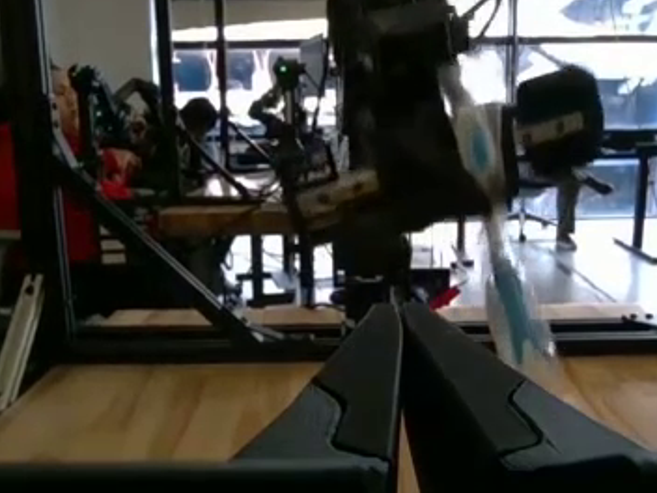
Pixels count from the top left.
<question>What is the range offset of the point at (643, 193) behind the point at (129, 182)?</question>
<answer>2.24 meters</answer>
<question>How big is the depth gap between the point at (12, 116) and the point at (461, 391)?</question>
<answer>0.57 meters</answer>
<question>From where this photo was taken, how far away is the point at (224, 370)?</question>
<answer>0.67 meters</answer>
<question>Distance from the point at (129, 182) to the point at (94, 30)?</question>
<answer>2.12 meters</answer>
